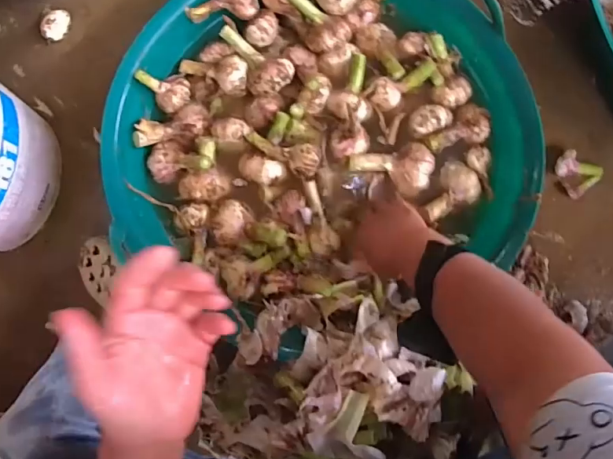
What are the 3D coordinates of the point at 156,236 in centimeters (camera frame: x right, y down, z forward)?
(-18.8, 1.1, 58.7)

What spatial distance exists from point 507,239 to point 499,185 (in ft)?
0.282

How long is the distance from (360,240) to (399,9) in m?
0.343

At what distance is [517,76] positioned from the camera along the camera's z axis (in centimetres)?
56.7

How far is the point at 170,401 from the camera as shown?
28.7 centimetres

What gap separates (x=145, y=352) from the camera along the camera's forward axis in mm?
289

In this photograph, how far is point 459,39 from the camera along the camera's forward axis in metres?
0.616

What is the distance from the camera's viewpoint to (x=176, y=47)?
24.19 inches

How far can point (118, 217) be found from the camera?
54.9 centimetres

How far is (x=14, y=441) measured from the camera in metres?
0.315

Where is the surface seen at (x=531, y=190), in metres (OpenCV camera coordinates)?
(0.280, -0.044, 0.554)

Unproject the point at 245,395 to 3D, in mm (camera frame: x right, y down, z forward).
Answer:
(-75, 213, 587)

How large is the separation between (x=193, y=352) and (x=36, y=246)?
1.993ft

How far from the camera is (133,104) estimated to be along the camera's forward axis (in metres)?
0.600

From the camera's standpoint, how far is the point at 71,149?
0.760 meters
